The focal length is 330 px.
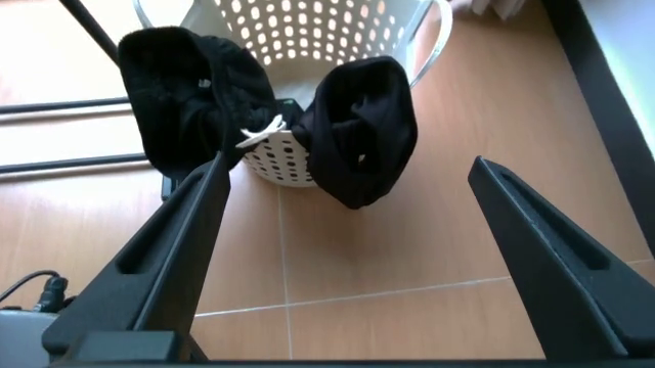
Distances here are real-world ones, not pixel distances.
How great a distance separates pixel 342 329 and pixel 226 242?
0.292 meters

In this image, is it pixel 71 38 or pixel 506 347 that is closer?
pixel 506 347

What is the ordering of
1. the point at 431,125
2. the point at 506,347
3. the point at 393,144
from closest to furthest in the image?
1. the point at 393,144
2. the point at 506,347
3. the point at 431,125

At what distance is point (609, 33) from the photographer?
2.560ft

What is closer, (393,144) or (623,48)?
(393,144)

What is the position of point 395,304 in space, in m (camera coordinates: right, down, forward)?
(0.137, 0.238, 0.654)

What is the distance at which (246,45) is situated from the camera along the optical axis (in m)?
0.714

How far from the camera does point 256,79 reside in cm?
48.6

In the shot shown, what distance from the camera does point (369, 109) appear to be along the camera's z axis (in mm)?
443

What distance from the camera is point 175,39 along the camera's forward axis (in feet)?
1.385

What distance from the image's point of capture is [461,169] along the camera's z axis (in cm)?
76.9

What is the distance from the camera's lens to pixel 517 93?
2.764ft

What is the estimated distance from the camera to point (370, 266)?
68.4cm

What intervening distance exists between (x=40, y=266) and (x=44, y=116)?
0.360 m

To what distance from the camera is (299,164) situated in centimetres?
57.8

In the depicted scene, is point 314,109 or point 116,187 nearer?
point 314,109

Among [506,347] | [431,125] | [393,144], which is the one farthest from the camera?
[431,125]

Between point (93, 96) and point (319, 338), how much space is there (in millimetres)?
772

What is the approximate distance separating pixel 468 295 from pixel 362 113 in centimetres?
44.9

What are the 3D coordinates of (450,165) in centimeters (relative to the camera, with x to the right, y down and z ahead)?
(29.0, -4.3, 77.2)

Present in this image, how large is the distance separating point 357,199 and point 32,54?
3.034 feet

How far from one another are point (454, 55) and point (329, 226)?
22.48 inches

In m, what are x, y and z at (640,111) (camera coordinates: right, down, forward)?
(0.694, -0.158, 0.730)
